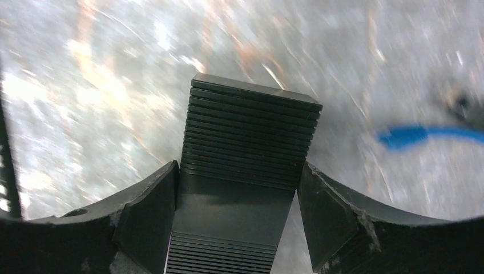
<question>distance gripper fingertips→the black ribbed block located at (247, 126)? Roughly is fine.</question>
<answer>3 cm</answer>
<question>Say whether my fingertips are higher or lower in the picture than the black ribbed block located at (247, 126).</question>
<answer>lower</answer>
